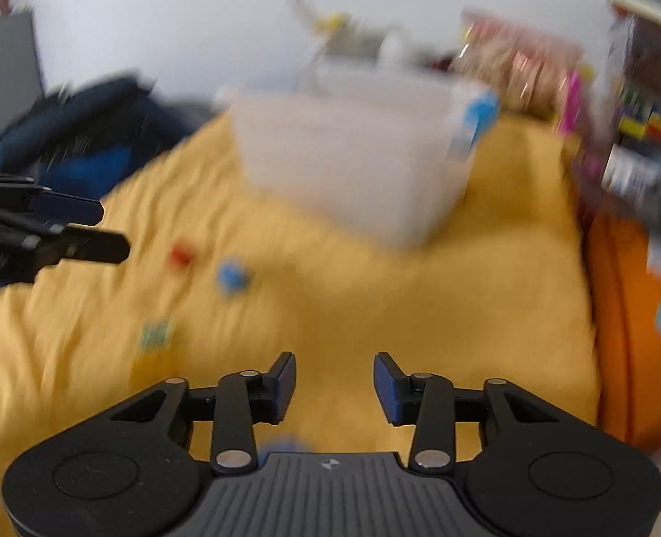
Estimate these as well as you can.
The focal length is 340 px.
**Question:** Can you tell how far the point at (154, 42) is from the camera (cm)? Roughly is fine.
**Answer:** 88 cm.

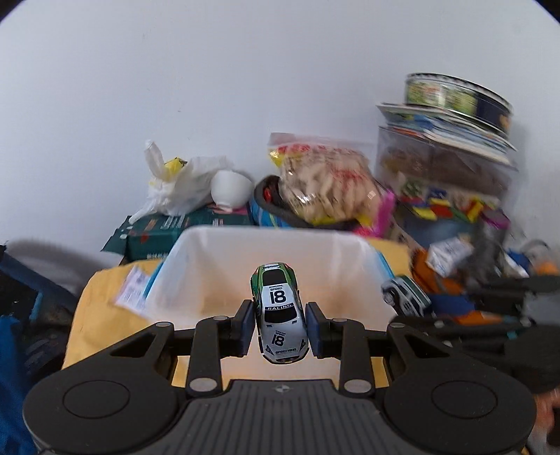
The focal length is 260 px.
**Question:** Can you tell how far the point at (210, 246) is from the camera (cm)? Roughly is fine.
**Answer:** 38 cm.

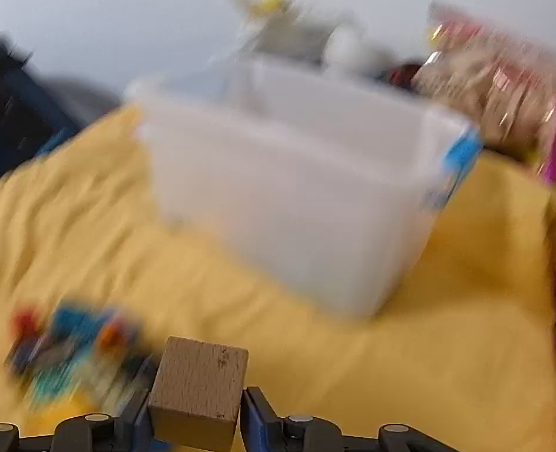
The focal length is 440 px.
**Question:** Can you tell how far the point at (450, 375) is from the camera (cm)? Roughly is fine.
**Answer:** 30 cm.

